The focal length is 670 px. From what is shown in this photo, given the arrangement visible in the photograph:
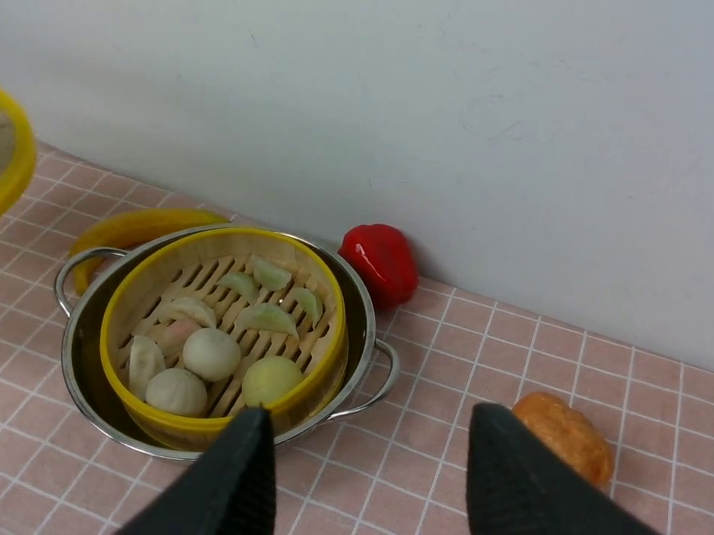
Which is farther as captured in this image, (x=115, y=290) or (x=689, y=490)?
(x=115, y=290)

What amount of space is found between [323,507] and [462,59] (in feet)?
1.319

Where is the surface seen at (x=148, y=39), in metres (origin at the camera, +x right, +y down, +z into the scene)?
(-0.223, -0.244, 0.725)

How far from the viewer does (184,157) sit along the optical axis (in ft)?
2.702

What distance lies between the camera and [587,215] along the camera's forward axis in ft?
2.086

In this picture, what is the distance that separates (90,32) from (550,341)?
60.3 cm

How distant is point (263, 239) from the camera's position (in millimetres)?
681

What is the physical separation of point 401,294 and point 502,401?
0.493 feet

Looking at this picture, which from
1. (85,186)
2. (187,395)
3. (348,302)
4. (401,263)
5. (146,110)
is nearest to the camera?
(187,395)

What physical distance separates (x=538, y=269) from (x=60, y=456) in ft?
1.613

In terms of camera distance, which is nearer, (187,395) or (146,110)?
(187,395)

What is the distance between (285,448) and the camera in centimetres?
60.5

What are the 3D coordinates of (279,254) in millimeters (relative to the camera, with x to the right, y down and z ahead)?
(-78, -13, 679)

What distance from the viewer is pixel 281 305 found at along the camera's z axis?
2.145 ft

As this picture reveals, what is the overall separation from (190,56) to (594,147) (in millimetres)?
419

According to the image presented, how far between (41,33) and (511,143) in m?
0.558

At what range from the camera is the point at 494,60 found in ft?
1.895

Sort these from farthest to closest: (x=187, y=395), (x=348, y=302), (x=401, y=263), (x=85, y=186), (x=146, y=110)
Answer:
(x=85, y=186), (x=146, y=110), (x=401, y=263), (x=348, y=302), (x=187, y=395)

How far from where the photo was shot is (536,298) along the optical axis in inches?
28.61

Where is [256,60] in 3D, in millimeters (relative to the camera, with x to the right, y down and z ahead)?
(-101, -208, 683)

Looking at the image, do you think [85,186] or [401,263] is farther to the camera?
[85,186]

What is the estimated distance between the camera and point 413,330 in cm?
70.8

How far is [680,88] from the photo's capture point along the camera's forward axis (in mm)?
530
